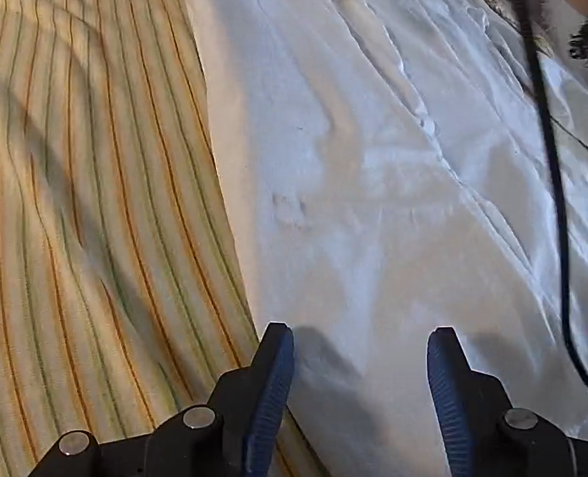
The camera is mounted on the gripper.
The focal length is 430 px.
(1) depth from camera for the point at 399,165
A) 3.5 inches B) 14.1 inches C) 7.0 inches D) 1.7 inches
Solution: C) 7.0 inches
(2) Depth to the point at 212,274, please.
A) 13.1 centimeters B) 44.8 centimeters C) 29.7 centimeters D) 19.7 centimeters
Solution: A) 13.1 centimeters
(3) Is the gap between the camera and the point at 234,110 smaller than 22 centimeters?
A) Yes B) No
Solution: A) Yes
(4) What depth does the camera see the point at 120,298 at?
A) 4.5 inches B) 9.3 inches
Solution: A) 4.5 inches
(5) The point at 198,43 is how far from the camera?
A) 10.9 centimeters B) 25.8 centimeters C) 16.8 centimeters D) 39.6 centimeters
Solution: C) 16.8 centimeters
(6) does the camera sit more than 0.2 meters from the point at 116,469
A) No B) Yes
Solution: A) No
